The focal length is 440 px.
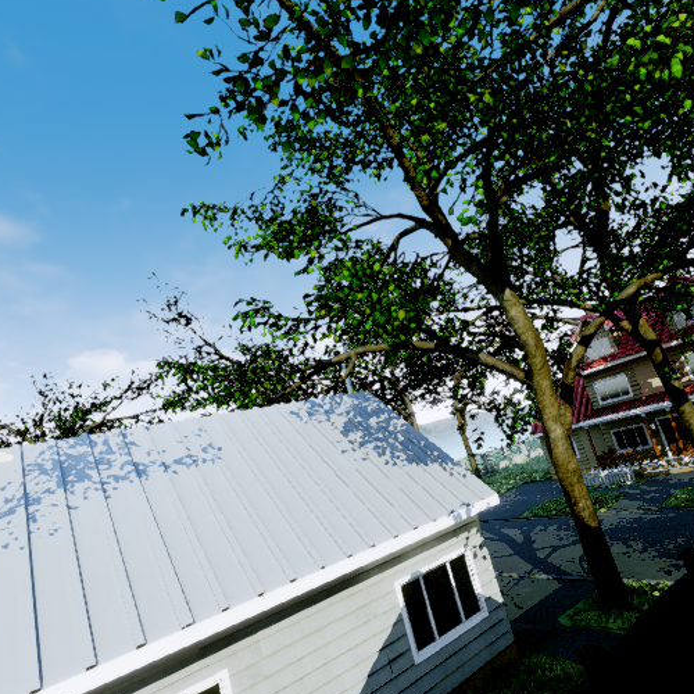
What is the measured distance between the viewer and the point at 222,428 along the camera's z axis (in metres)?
9.73

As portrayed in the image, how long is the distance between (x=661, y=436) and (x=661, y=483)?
4538mm

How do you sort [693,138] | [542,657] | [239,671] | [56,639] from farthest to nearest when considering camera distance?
[693,138], [542,657], [239,671], [56,639]

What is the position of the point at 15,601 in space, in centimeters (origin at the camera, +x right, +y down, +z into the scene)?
(-405, 316, 557)

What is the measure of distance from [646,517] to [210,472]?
16.1 meters

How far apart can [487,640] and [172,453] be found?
716cm

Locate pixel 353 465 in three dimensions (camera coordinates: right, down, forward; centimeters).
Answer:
(15, 251, 914)

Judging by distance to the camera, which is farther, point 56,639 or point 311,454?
point 311,454

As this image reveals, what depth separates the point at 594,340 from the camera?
84.6 ft

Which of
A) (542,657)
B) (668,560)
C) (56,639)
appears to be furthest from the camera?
(668,560)

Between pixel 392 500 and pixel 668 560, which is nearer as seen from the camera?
pixel 392 500

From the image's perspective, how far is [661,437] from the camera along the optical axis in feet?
75.1

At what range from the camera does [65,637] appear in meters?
5.23

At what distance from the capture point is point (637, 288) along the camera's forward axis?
1102 cm

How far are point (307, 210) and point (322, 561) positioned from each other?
10607mm

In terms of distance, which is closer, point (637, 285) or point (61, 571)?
point (61, 571)

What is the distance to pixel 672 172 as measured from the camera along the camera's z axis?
26.5 feet

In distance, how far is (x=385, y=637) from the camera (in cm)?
716

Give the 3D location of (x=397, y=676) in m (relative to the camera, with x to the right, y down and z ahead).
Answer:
(0.86, 5.56, 7.03)

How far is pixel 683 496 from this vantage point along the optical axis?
646 inches

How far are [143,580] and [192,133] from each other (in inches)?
238

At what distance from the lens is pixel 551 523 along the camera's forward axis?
18.6 m

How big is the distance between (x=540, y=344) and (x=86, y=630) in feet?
32.4
